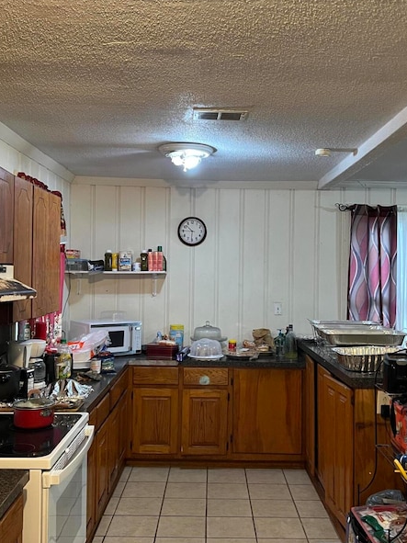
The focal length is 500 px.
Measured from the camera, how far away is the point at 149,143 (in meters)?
3.29

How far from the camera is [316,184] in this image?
4.50 m

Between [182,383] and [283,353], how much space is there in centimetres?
89

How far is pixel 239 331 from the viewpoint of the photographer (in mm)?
4563

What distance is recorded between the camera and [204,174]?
4.21 m

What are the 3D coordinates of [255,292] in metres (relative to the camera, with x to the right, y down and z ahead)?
(0.47, 0.19, 4.57)

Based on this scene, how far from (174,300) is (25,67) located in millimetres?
2752

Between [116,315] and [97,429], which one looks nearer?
[97,429]

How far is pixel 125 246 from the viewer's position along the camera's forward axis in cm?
451

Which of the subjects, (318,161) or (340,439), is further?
(318,161)

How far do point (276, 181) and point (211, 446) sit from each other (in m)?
2.31

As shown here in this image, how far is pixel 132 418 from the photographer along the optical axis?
398 cm

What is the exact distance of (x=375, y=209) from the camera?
4.43m

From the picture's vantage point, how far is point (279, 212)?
4565mm

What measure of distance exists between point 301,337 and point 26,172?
257 cm

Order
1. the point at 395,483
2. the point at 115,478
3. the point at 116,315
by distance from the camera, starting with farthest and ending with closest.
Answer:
the point at 116,315 > the point at 115,478 > the point at 395,483

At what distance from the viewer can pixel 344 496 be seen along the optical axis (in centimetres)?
284

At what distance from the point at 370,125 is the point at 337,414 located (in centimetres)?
168

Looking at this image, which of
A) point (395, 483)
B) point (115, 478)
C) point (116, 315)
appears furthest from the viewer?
point (116, 315)

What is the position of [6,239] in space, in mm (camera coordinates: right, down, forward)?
(-935, -152, 2392)

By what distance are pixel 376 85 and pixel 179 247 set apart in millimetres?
2614

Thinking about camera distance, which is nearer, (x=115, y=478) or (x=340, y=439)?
(x=340, y=439)

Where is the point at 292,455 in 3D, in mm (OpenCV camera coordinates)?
(706, 1458, 3985)
